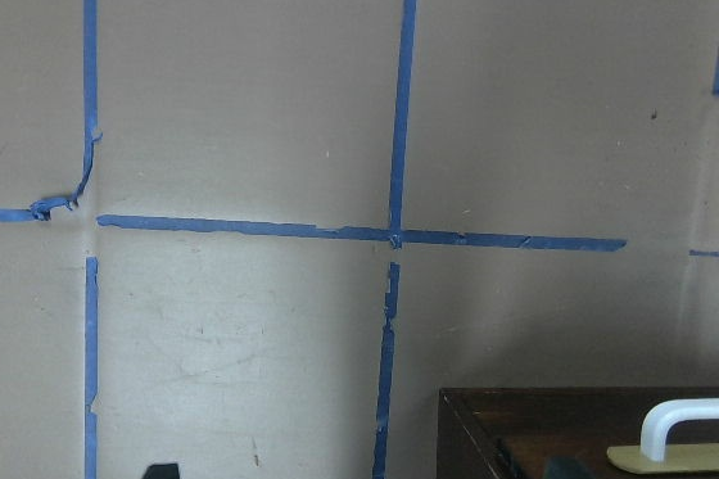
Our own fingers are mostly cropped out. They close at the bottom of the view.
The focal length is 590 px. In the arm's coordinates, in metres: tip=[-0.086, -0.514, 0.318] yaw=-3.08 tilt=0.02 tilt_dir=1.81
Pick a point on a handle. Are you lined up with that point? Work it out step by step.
Handle: pixel (672, 412)
Where the gripper would land: (325, 285)
Error right in the image ≈ 0.191 m
Error up in the image ≈ -0.049 m
Image right, in the arm's axes = (cos(yaw), sin(yaw)) = (cos(-3.08), sin(-3.08)) = (-0.998, -0.062)
Image up, in the arm's axes = (-sin(yaw), cos(yaw)) = (0.062, -0.998)
Move = error right × image right + error up × image up = 0.191 × (-0.998, -0.062) + (-0.049) × (0.062, -0.998) = (-0.194, 0.037) m
Goal = tip + move = (-0.086, -0.514) + (-0.194, 0.037) = (-0.280, -0.477) m
Length of the move = √((-0.194)² + 0.037²) = 0.197 m
Lined up (within 0.02 m)? 0.197 ≥ 0.02, so no
